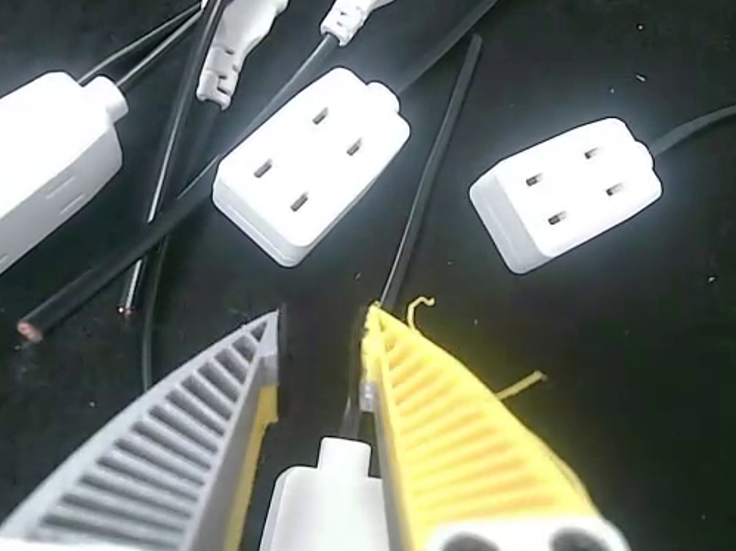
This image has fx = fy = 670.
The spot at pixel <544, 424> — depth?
Around 0.183 meters.
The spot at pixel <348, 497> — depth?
Around 0.148 meters.
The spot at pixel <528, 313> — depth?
Around 0.191 meters.
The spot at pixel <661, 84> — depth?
Around 0.228 meters.
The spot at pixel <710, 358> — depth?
Around 0.202 meters.
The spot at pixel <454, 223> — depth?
Around 0.193 meters.
